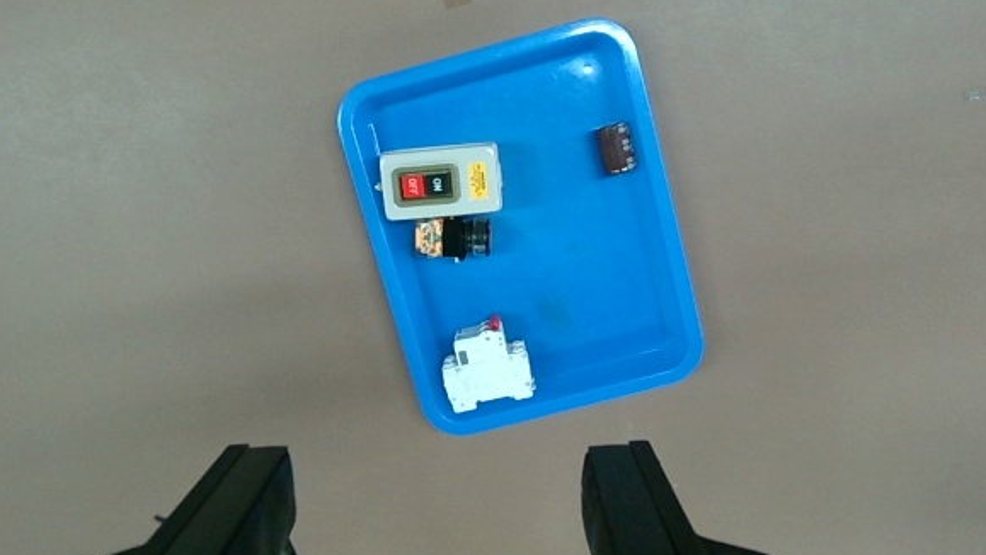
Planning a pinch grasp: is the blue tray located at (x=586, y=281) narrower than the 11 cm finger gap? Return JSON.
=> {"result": false}
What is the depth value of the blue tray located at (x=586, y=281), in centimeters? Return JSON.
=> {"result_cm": 61.4}
